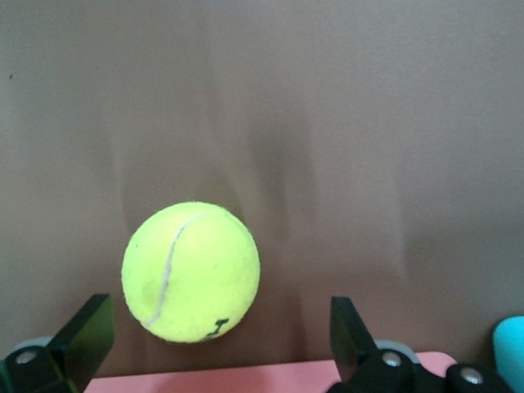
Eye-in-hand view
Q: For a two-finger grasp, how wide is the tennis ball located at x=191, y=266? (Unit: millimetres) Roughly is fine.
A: 62
